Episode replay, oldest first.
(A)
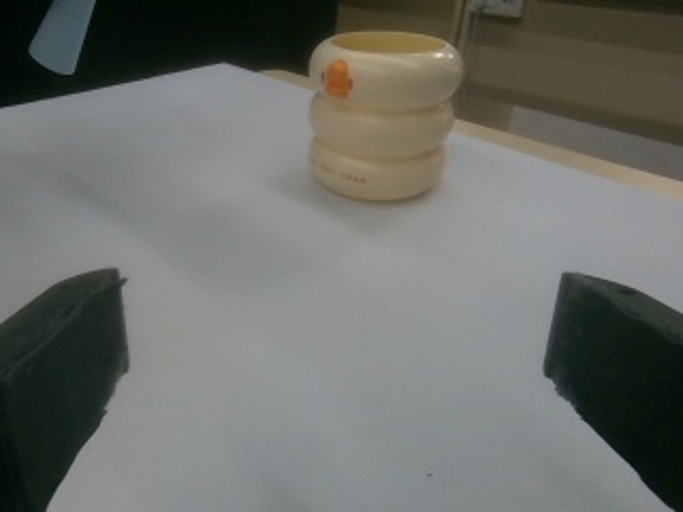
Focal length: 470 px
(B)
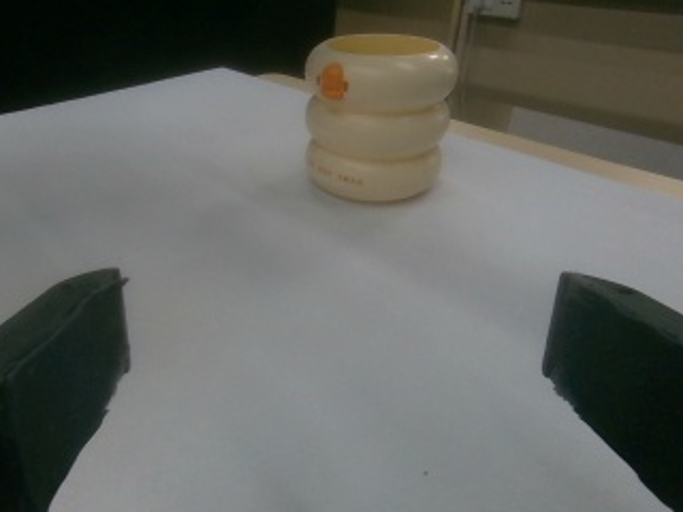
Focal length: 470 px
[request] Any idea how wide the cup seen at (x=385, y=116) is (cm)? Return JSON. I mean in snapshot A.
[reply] {"result_cm": 9.7}
